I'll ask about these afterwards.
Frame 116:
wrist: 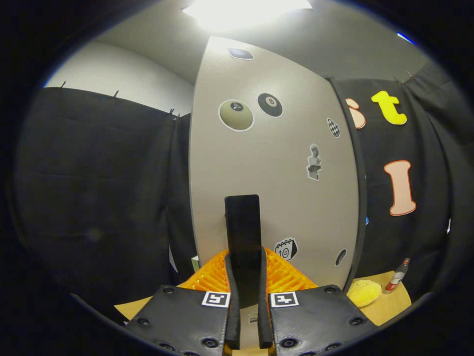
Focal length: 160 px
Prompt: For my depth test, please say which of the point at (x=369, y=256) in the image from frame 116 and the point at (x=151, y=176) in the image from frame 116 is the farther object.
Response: The point at (x=151, y=176) in the image from frame 116

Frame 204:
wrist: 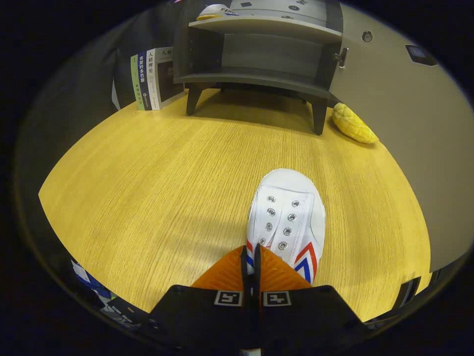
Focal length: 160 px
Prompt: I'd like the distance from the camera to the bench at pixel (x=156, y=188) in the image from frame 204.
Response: 21.6 centimetres

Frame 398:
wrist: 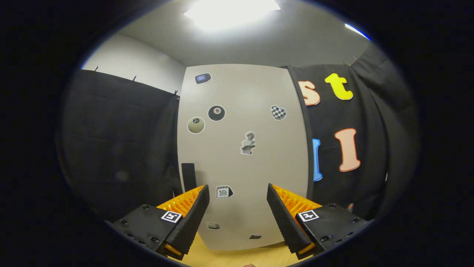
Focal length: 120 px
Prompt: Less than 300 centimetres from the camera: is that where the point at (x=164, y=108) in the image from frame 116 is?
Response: Yes

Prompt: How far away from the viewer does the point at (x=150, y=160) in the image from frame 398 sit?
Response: 80.6 centimetres

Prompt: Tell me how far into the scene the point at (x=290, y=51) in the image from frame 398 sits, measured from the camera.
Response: 132.6 centimetres

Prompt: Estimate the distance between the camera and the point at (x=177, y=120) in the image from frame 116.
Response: 119.8 centimetres

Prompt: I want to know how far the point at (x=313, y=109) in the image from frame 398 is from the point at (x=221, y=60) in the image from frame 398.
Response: 198.0 centimetres

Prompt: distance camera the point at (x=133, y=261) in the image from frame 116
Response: 72.5 centimetres

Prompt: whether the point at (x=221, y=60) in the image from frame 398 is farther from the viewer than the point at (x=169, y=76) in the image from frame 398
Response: Yes

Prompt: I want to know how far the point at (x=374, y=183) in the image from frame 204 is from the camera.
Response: 21.6 centimetres

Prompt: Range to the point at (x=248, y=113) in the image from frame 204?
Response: 35.5 centimetres

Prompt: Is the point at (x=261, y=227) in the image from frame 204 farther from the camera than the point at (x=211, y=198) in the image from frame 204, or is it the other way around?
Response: The point at (x=211, y=198) in the image from frame 204

